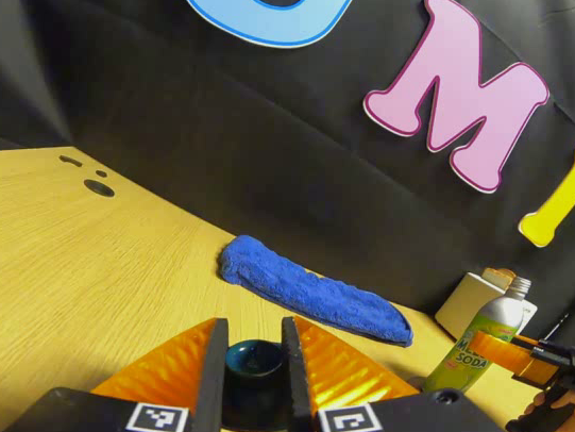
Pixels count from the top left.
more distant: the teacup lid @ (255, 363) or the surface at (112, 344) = surface at (112, 344)
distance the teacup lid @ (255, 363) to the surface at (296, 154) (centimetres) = 54.1
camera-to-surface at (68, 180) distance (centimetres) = 49.9
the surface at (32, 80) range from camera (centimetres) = 51.3
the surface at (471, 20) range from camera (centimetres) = 53.0
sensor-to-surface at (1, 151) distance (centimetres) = 41.2
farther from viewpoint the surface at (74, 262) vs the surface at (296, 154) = surface at (296, 154)
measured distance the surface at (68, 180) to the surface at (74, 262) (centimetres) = 28.2
